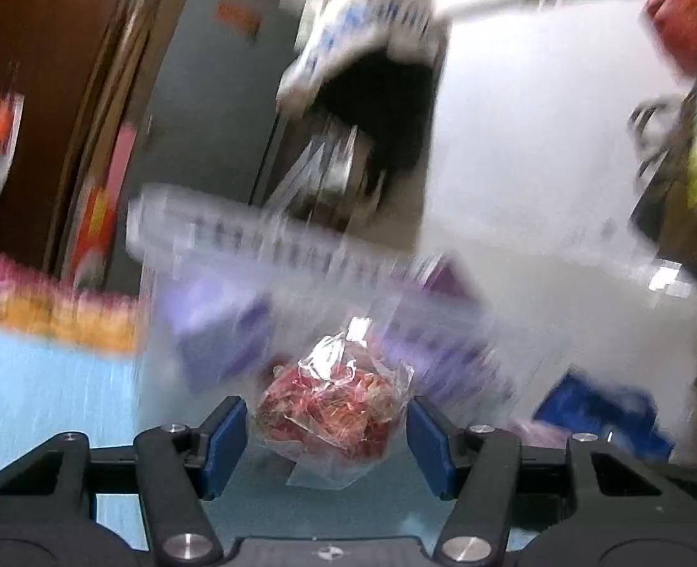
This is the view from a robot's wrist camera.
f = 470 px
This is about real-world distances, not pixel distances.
The spot at (250, 135) from the spot at (169, 51), distance? No need to be exact.
~2 ft

The spot at (496, 49) from the spot at (158, 2), distance? No need to be exact.
~7 ft

The spot at (29, 312) from the spot at (606, 193), distance? No need to be exact.
~4 ft

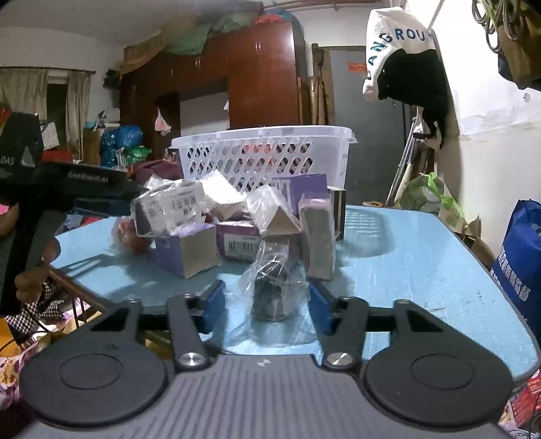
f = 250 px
The spot at (354, 95) from the spot at (243, 96), distance? No need to be exact.
~4 ft

The spot at (469, 311) from the spot at (71, 102), distance? No need to be exact.
~14 ft

The spot at (217, 75) from the spot at (213, 50), distance? No need to be exact.
~1 ft

